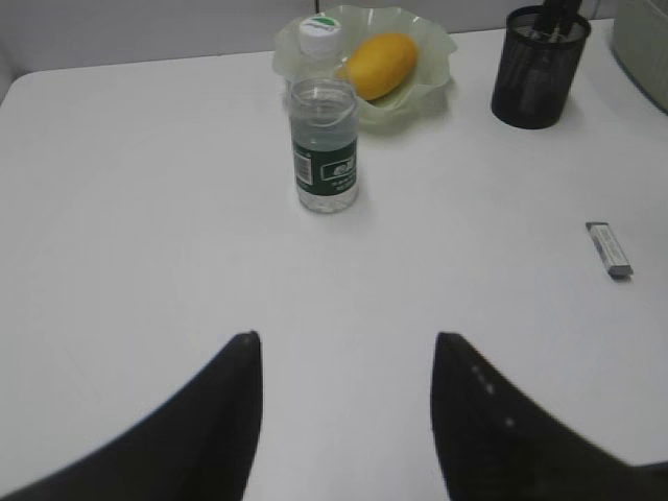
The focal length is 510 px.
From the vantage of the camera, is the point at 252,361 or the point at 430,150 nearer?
the point at 252,361

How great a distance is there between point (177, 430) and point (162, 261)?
0.391m

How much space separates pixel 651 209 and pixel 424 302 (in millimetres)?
243

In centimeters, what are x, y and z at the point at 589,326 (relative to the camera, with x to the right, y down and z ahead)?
(19.6, 7.3, 39.8)

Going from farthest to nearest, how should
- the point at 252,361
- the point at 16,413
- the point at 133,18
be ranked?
the point at 133,18 → the point at 16,413 → the point at 252,361

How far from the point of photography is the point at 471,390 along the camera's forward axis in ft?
0.296

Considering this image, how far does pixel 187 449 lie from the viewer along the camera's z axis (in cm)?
7.3

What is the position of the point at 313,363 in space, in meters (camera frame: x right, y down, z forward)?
(-0.015, 0.098, 0.380)

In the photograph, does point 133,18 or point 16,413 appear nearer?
point 16,413

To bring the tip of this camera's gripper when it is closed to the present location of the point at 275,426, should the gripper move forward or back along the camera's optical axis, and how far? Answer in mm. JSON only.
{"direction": "forward", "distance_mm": 229}

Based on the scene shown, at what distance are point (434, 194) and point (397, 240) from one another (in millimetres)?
72

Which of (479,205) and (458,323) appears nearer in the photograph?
(458,323)

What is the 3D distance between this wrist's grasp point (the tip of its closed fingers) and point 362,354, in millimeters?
271

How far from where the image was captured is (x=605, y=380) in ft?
1.210

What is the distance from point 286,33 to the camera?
2.023 feet

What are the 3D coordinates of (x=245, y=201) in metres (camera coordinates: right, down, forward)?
(-0.086, -0.029, 0.497)

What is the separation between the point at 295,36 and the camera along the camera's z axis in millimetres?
619

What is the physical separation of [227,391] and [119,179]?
0.483m

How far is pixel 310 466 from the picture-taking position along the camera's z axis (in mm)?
332

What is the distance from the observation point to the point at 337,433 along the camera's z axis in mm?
346

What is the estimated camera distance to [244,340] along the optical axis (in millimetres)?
112

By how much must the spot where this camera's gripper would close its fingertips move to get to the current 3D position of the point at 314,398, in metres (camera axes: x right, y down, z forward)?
(-0.016, 0.082, 0.243)

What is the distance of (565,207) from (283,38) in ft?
1.211

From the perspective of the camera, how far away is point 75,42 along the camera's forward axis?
2.139ft

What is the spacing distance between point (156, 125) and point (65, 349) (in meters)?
0.283

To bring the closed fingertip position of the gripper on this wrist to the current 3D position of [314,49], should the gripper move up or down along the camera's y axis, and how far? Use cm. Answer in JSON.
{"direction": "up", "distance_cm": 17.0}

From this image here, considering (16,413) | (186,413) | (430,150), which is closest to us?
(186,413)
